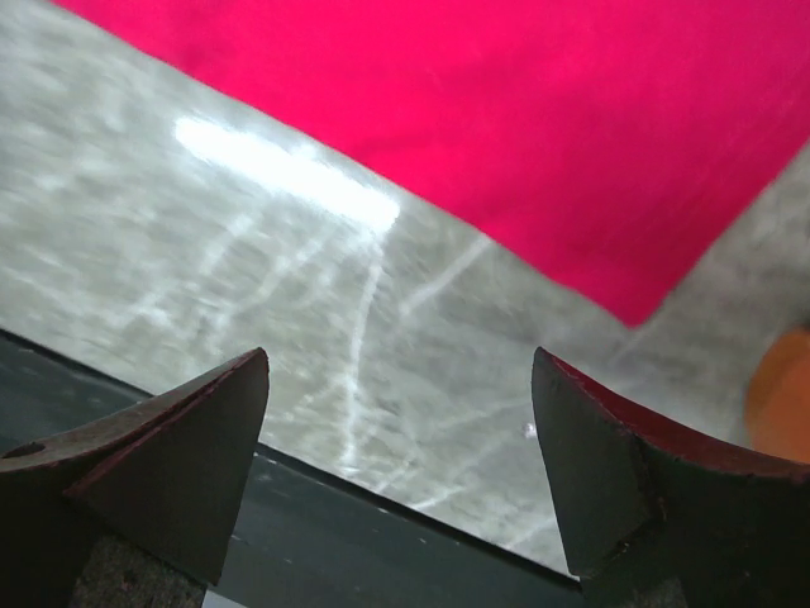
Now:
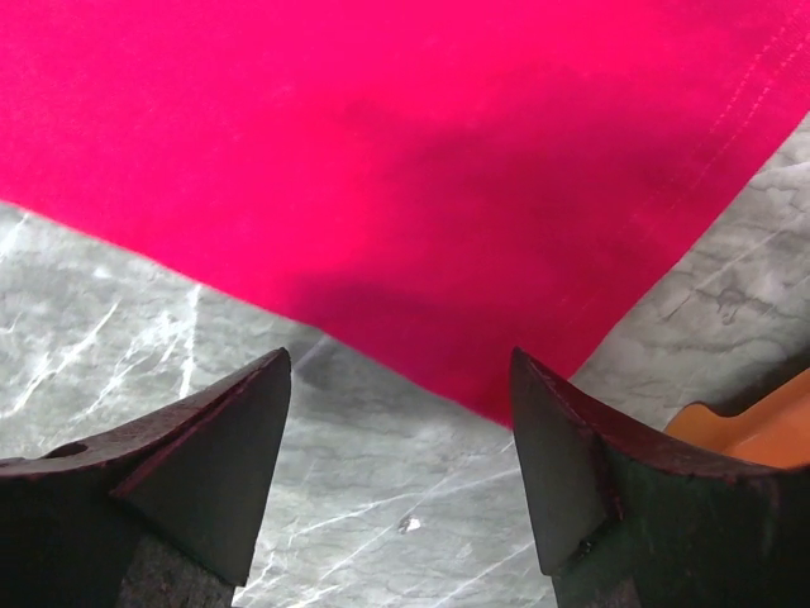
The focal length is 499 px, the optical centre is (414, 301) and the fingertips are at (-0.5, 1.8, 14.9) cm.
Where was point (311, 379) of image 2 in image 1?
[461, 284]
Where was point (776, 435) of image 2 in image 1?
out of view
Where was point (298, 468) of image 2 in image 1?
[444, 364]
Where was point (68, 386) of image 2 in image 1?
[297, 282]
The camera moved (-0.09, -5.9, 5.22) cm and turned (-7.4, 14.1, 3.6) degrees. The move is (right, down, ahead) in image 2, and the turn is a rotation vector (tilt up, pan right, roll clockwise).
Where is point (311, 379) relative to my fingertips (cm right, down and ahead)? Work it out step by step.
Same point in image 1: (461, 284)
Lens distortion: small
Corrected for the turn = (461, 284) rotated by (7.4, -14.1, -3.6) degrees = (334, 219)
Parallax in y = 219 - 379 = -160 px
Pixels from centre = 219 - 301 = -82 px
Depth = (focal length * move down - pixels from centre * move ahead) / parallax = (499 * (-5.9) - (-82) * 5.22) / (-160) = (-2944.1 - (-428.04)) / (-160) = -2516.06 / (-160) = 15.7 cm
Right of the camera = (x - centre x) * depth / focal length = (311 - 414) * 15.7 / 499 = -3.2 cm
Down from the camera = (y - centre y) * depth / focal length = (379 - 301) * 15.7 / 499 = 2.5 cm
Offset = (right, down, depth) - fingertips = (-3.2, 2.5, 15.7) - (-0.5, 1.8, 14.9) = (-2.7, 0.7, 0.8) cm
If I closed now, would that point be between the fingertips? maybe
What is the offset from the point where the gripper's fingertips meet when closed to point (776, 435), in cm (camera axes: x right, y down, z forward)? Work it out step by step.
Same point in image 1: out of view, so can't triangulate
Estimated depth: about 14.0 cm
Right of the camera = (x - centre x) * depth / focal length = (776 - 414) * 14.0 / 499 = 10.2 cm
Down from the camera = (y - centre y) * depth / focal length = (435 - 301) * 14.0 / 499 = 3.8 cm
Offset = (right, down, depth) - fingertips = (10.2, 3.8, 14.0) - (-0.5, 1.8, 14.9) = (10.7, 2.0, -0.9) cm
If I closed now, would that point be between the fingertips? no
